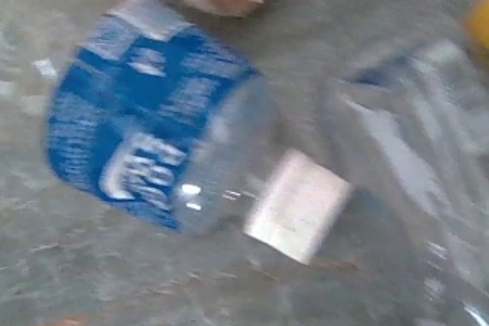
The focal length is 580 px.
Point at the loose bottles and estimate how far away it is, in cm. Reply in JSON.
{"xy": [140, 140], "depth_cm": 16.4}
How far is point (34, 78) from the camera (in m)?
0.176
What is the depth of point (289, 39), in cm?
21.8
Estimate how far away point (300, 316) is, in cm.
21.9
